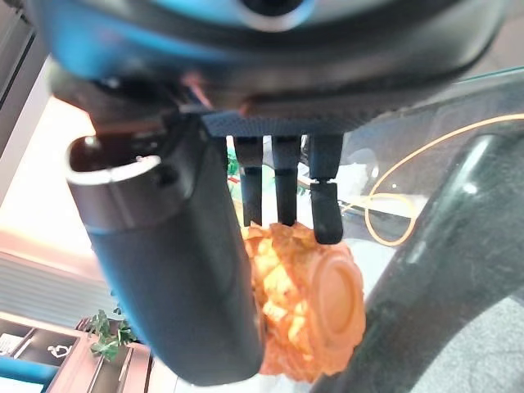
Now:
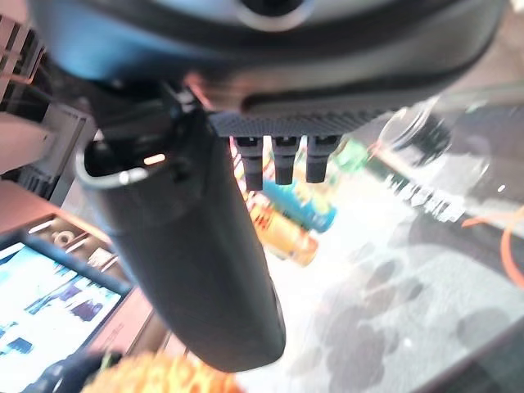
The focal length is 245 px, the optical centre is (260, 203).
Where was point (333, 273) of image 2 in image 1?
hidden
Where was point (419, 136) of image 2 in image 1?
hidden
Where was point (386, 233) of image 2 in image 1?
hidden
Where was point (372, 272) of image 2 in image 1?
hidden
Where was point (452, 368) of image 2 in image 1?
hidden
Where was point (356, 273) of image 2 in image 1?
hidden
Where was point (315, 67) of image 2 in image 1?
on the gripper
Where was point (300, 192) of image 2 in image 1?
hidden
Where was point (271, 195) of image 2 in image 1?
hidden
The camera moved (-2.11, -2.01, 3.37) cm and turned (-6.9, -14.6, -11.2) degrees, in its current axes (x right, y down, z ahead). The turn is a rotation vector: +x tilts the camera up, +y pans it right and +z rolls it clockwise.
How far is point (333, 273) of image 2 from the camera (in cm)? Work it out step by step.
Match in image 1: hidden, so can't triangulate
Estimated depth ≈ 38.4 cm
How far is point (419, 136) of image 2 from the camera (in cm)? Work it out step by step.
Match in image 1: hidden, so can't triangulate
Estimated depth ≈ 29.9 cm
